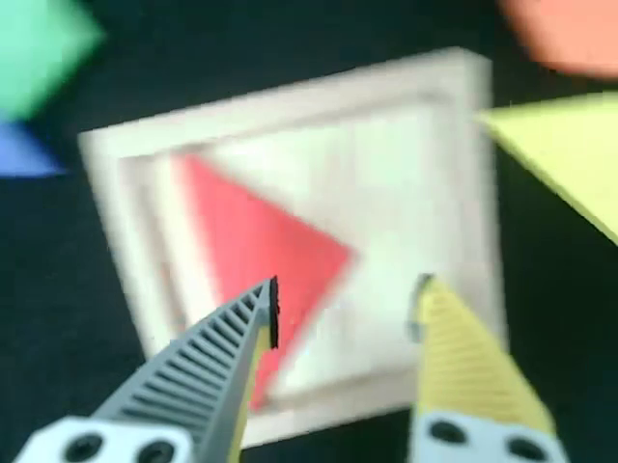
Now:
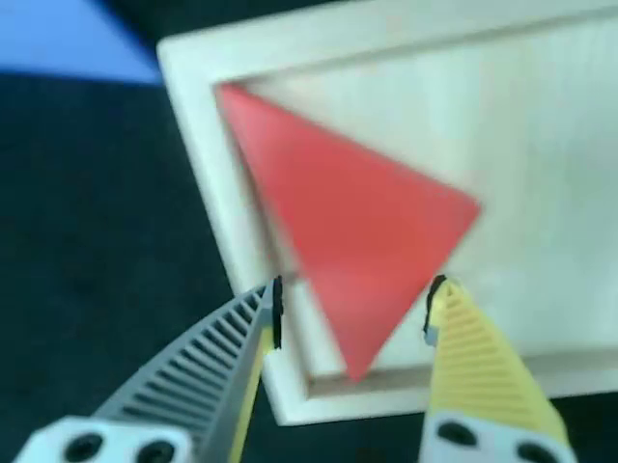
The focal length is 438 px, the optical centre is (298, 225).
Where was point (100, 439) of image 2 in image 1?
on the gripper
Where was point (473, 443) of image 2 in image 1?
on the gripper
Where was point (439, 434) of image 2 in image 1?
on the gripper
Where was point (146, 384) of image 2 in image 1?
on the gripper
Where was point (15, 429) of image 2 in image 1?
out of view
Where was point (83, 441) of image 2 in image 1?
on the gripper
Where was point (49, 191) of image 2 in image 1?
out of view
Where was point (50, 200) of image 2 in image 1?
out of view
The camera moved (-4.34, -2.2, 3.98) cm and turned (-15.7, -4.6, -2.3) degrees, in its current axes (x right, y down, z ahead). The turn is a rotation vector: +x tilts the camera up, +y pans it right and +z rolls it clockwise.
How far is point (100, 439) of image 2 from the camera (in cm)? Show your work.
In image 1: it moves with the camera, so can't triangulate
Estimated depth ≈ 7.1 cm
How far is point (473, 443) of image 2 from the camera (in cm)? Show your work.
In image 1: it moves with the camera, so can't triangulate
Estimated depth ≈ 7.2 cm
